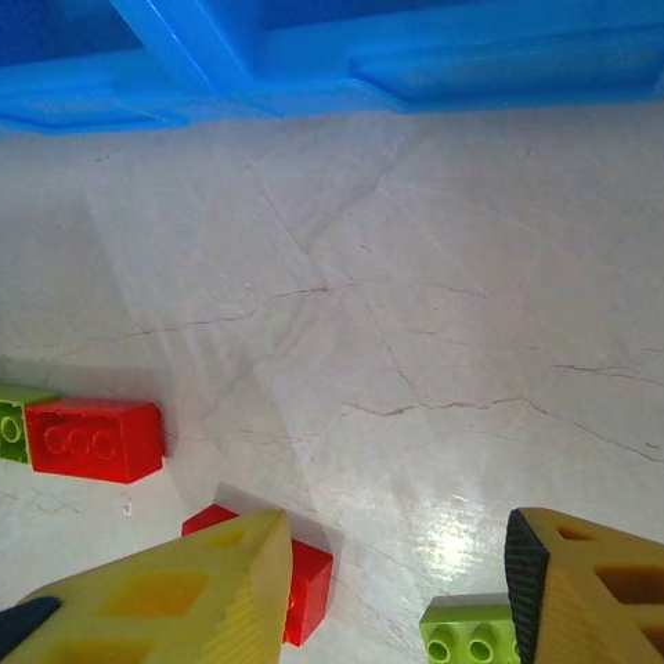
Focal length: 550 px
To sit at the horizontal centre of the frame, the red lego seen at (94, 439) should move right.
Looking at the gripper, you'd find the lime-green lego seen at (459, 635) off to the right in this shot.
For the lime-green lego seen at (459, 635) versus the red lego seen at (94, 439) in the camera frame, the vertical direction is down.
